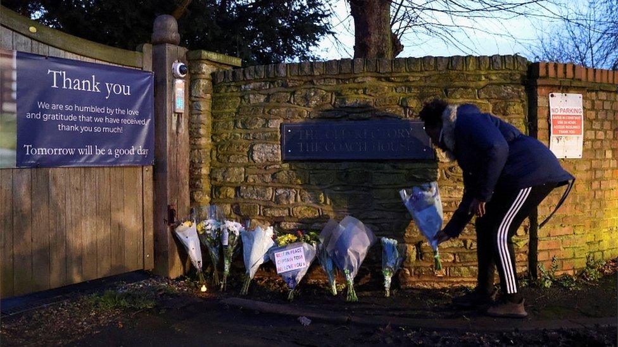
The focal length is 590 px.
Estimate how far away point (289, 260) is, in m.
5.129
